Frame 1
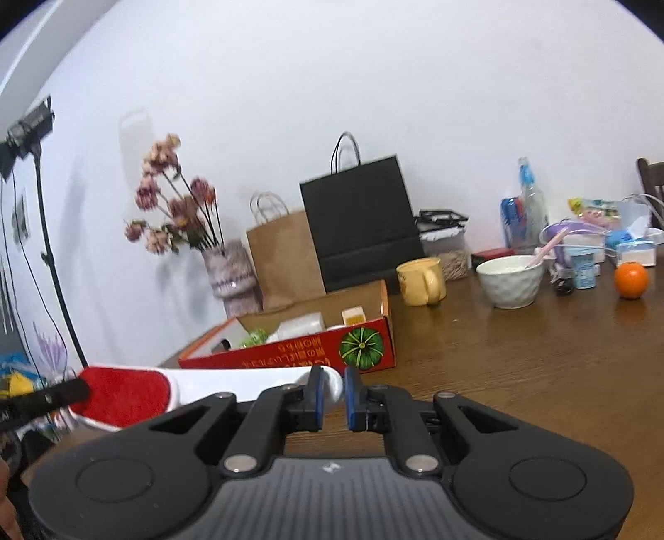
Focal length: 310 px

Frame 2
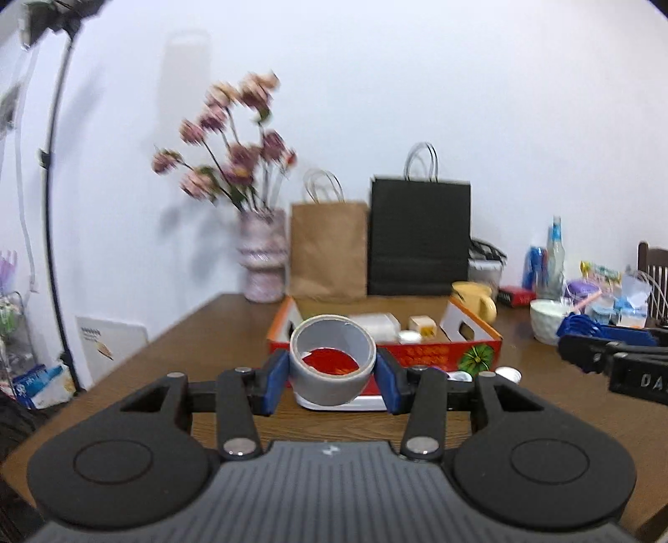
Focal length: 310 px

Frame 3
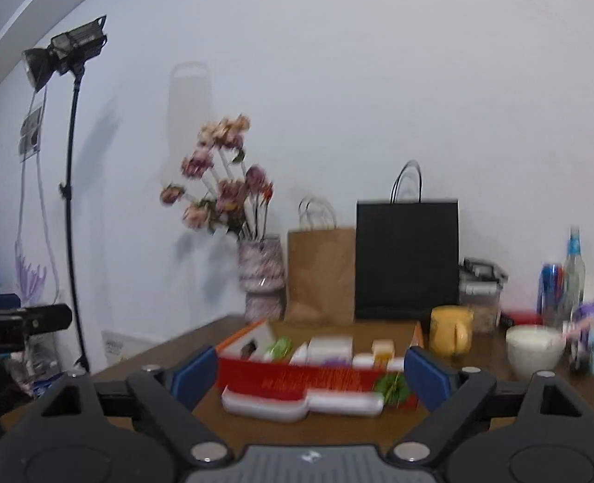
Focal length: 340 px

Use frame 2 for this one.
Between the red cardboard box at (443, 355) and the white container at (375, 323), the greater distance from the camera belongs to the white container.
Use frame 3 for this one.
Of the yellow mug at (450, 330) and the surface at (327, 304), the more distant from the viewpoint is the surface at (327, 304).
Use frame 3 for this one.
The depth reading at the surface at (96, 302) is 141.9 cm.
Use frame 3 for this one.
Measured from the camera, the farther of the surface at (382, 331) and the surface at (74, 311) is the surface at (74, 311).
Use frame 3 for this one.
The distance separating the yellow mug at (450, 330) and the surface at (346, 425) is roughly 33.5 cm.
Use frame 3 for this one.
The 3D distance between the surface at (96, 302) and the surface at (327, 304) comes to 116.2 cm.
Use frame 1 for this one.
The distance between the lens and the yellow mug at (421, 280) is 58.9 cm.
